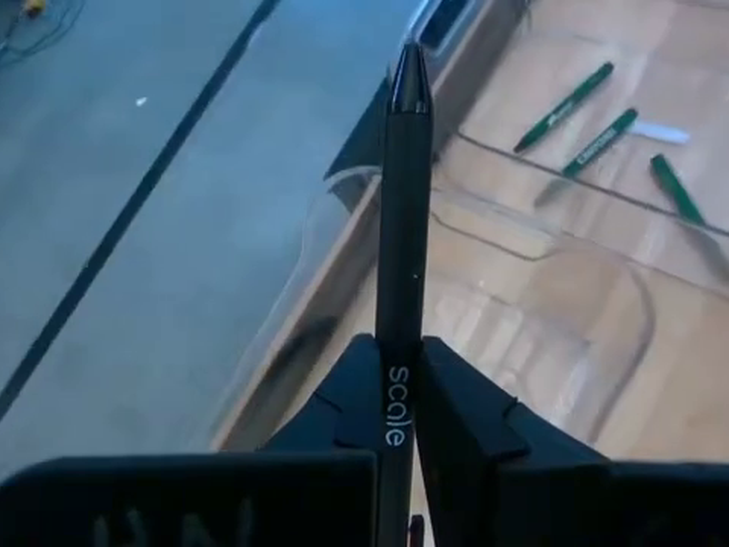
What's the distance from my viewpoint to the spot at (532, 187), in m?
0.337 m or so.

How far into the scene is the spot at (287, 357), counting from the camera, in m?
I'd say 0.332 m.

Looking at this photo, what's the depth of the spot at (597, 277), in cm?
30.4 cm.

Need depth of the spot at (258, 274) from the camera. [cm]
135.1 cm from the camera.

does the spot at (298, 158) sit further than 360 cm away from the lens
no

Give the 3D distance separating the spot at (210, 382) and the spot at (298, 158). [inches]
I'd say 27.2 in.

